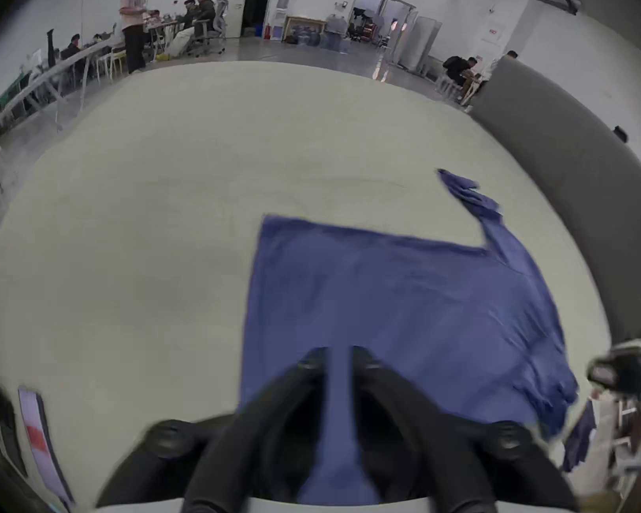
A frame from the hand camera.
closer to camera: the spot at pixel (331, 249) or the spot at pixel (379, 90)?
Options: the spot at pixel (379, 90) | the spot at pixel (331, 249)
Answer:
the spot at pixel (331, 249)
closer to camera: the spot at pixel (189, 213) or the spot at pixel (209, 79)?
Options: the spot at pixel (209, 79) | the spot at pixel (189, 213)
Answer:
the spot at pixel (189, 213)
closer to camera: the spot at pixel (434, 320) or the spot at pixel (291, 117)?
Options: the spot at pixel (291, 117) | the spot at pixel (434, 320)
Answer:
the spot at pixel (434, 320)
